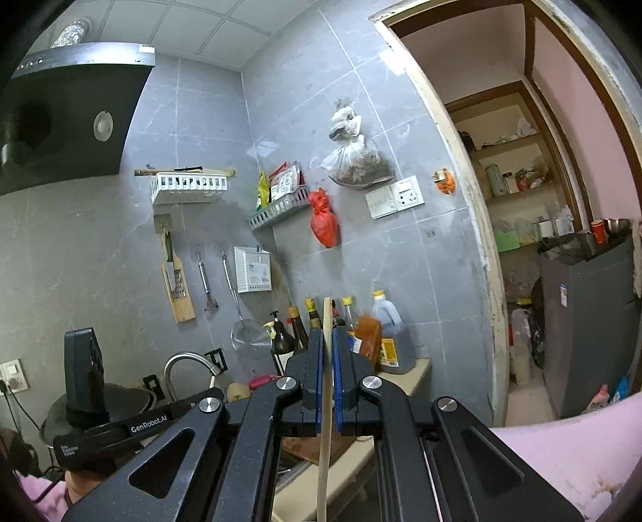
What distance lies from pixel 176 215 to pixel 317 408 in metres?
0.838

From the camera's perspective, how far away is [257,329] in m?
0.862

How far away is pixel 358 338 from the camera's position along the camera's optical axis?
2.312 feet

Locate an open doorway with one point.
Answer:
[542,240]

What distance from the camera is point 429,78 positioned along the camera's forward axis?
144.7 centimetres

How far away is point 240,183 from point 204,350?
662 mm

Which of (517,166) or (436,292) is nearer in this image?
(436,292)

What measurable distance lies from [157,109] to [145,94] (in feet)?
0.356

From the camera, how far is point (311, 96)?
0.786m

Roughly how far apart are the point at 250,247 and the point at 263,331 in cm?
31.9

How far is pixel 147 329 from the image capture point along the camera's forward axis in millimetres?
573

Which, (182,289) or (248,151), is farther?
(248,151)

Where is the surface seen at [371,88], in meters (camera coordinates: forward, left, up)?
(0.641, -0.162, 0.594)

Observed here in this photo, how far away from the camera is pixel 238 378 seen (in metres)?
0.764

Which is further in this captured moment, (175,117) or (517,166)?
(517,166)

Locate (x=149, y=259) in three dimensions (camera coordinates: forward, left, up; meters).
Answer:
(0.617, 0.526, 0.033)

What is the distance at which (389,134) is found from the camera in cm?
64.7

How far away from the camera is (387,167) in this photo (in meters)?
0.643
